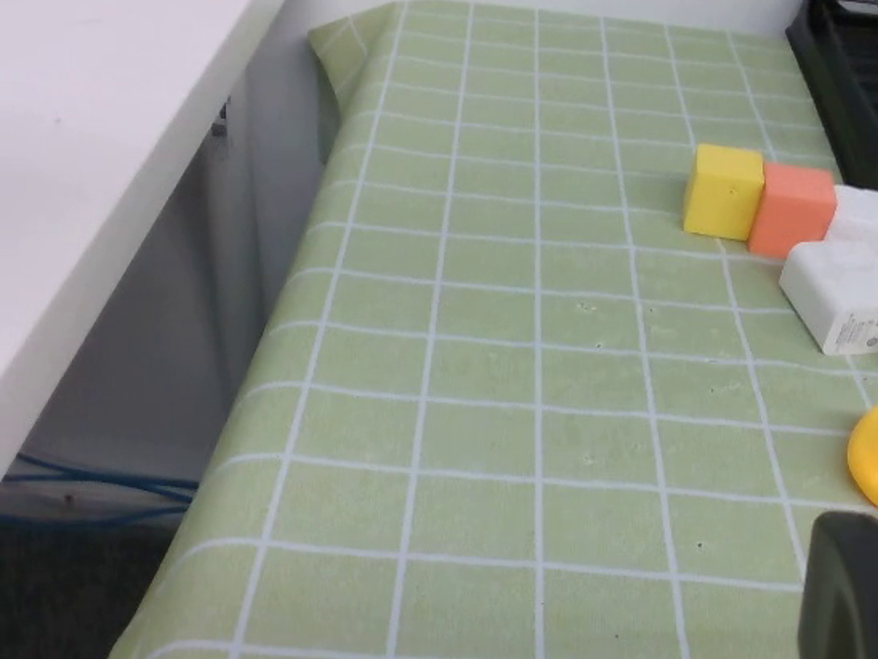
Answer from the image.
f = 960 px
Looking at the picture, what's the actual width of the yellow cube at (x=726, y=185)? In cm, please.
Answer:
About 3.7 centimeters
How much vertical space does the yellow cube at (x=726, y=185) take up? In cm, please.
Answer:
About 3.5 centimeters
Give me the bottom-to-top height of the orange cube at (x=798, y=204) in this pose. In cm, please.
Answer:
About 3.5 centimeters
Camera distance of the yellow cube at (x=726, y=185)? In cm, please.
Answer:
About 49.6 centimeters
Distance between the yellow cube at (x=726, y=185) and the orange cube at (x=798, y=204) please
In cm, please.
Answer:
About 3.7 centimeters
